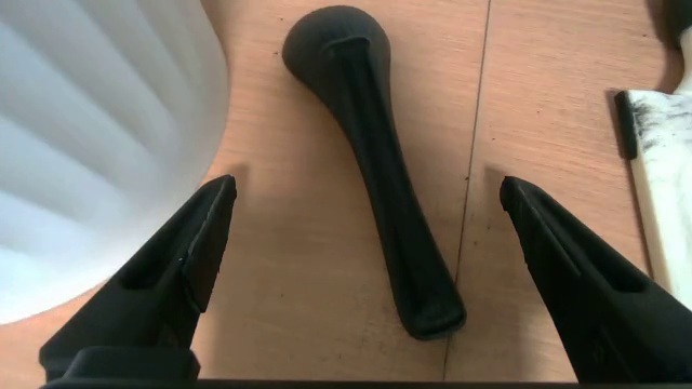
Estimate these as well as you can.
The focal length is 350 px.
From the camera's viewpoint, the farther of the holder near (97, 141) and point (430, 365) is point (430, 365).
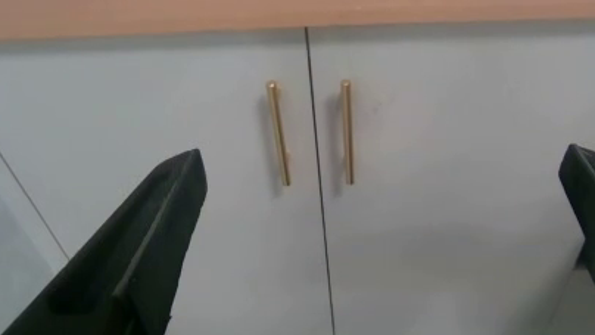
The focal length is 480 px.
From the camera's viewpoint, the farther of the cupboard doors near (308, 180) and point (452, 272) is point (452, 272).
